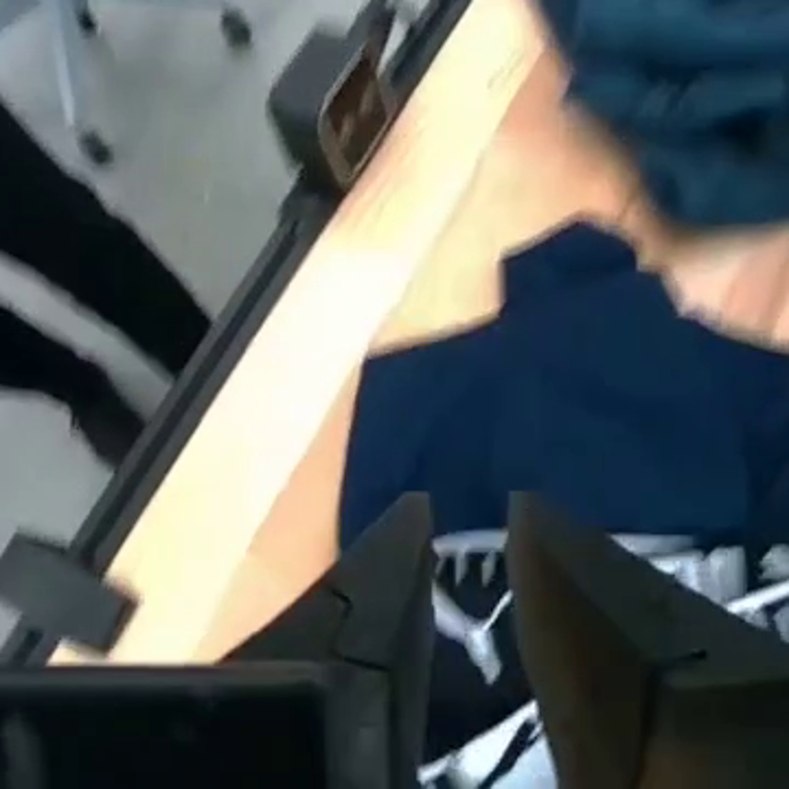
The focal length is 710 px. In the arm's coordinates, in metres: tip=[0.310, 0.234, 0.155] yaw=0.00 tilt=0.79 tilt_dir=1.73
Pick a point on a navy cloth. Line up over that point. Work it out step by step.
Navy cloth: at (636, 417)
Spot straight below the gripper: (495, 609)
Gap right in the picture ≈ 0.051 m
Gap up in the picture ≈ 0.063 m
Picture right, in the arm's axes = (cos(yaw), sin(yaw)) = (cos(0.00), sin(0.00)) = (1.000, 0.000)
Picture up, in the arm's axes = (-sin(yaw), cos(yaw)) = (0.000, 1.000)
Move = gap right × picture right + gap up × picture up = 0.051 × (1.000, 0.000) + 0.063 × (0.000, 1.000) = (0.051, 0.063) m
Goal = tip + move = (0.310, 0.234) + (0.051, 0.063) = (0.361, 0.297) m
Length of the move = √(0.051² + 0.063²) = 0.081 m
Lined up before moving (within 0.02 m)? 0.081 ≥ 0.02, so no
